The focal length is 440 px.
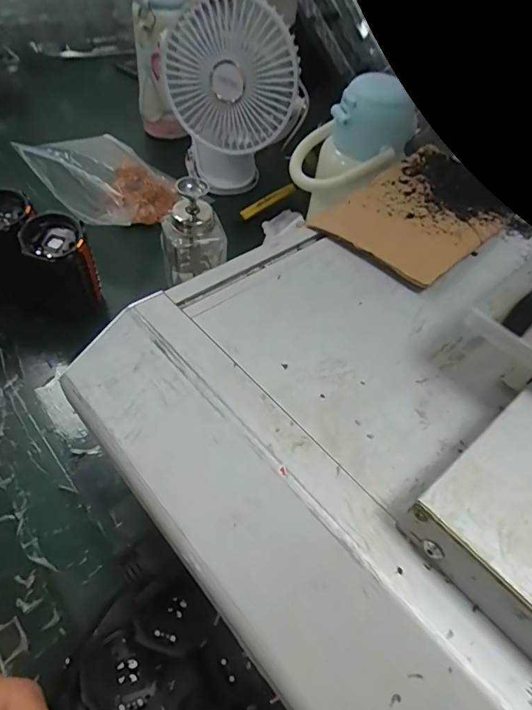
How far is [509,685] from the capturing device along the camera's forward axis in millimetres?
143

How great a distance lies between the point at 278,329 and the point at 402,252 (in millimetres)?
104

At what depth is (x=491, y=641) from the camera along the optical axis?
151 millimetres

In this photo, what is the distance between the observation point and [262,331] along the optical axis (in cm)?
23.5

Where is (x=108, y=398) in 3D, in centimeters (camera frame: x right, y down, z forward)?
(-8.0, 2.2, 22.3)

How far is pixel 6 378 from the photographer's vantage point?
0.369 meters

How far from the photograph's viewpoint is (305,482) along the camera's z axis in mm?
182

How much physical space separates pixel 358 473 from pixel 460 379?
82mm

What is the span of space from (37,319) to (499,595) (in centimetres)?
40.1

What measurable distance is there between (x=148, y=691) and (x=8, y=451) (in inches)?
7.82

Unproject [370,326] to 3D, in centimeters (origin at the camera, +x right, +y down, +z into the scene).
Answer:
(5.8, -1.6, 24.7)

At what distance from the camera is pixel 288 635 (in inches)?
6.52

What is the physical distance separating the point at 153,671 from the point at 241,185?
53.6 centimetres

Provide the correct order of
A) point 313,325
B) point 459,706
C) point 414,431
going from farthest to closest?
1. point 313,325
2. point 414,431
3. point 459,706

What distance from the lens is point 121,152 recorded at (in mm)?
575

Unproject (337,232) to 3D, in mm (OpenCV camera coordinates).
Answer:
(47, -81, 296)

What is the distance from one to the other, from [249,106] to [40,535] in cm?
48.0

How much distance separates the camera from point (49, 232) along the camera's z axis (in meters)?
0.370

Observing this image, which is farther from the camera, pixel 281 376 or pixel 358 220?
pixel 358 220

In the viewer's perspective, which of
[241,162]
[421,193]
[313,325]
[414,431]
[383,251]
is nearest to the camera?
[414,431]

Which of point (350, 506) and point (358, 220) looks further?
point (358, 220)

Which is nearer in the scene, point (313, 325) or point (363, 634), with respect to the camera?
point (363, 634)

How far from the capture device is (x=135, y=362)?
0.225 m
